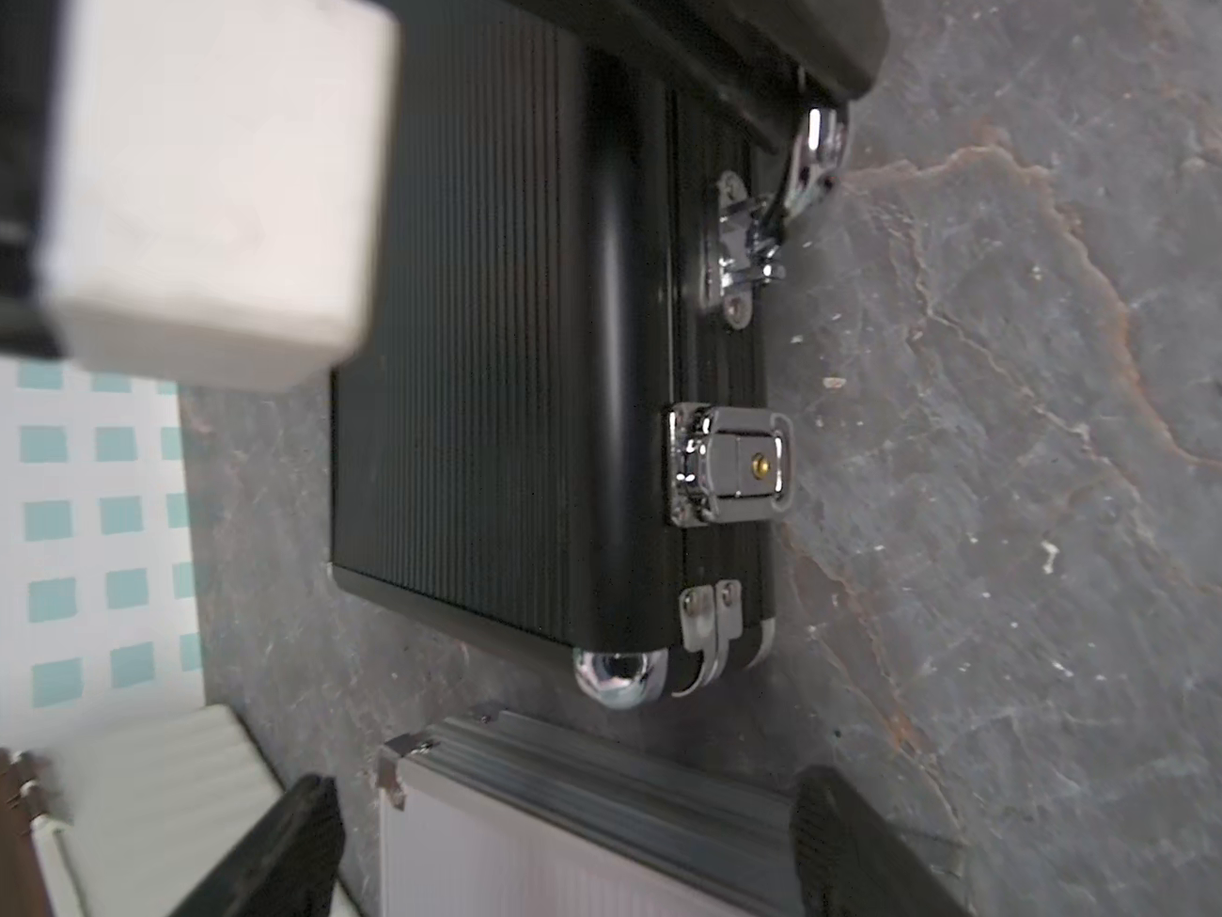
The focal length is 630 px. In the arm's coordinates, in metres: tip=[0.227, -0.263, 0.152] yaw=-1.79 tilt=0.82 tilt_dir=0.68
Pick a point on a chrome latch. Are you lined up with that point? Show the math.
Chrome latch: pixel (728, 447)
Spot straight below the gripper: (853, 615)
Offset right in the picture ≈ -0.006 m
Offset up in the picture ≈ 0.052 m
Picture right, in the arm's axes = (cos(yaw), sin(yaw)) = (cos(-1.79), sin(-1.79)) = (-0.217, -0.976)
Picture up, in the arm's axes = (-sin(yaw), cos(yaw)) = (0.976, -0.217)
Move = offset right × picture right + offset up × picture up = -0.006 × (-0.217, -0.976) + 0.052 × (0.976, -0.217) = (0.052, -0.005) m
Goal = tip + move = (0.227, -0.263) + (0.052, -0.005) = (0.279, -0.268) m
Distance to move = √(0.052² + (-0.005)²) = 0.052 m
Lined up (within 0.02 m)? 0.052 ≥ 0.02, so no
